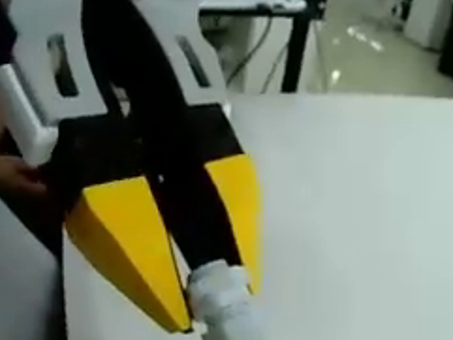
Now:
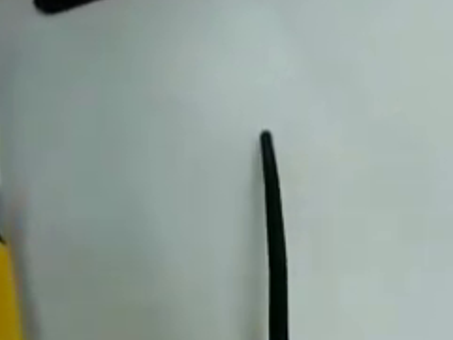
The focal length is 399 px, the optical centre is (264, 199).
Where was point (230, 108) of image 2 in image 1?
[285, 227]
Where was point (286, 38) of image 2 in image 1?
[308, 185]
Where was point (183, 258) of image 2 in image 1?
[278, 301]
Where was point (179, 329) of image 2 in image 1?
[283, 333]
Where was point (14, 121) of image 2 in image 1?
hidden
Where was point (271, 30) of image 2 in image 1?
[298, 179]
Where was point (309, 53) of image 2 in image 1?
[322, 196]
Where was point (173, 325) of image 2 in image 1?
[280, 331]
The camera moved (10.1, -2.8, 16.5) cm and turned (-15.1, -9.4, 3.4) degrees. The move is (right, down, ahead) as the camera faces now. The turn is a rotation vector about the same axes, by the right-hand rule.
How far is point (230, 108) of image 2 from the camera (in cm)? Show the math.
Match in image 1: (285, 227)
Lens distortion: small
Corrected for the turn = (285, 227) rotated by (15.1, 9.4, -3.4) degrees = (352, 117)
Shift in x = 352 − 230 = 122 px
Pixels from centre = 352 − 264 = 88 px
Depth = (focal length × move right − pixels from centre × move ahead) ÷ shift = (399 × 10.1 − 88 × 16.5) ÷ 122 = (4029.9 − 1452) ÷ 122 = 2577.9 ÷ 122 = 21.1 cm
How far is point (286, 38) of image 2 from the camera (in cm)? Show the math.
Match in image 1: (308, 185)
Lens distortion: too large to triangulate
Estimated depth ≈ 24.8 cm
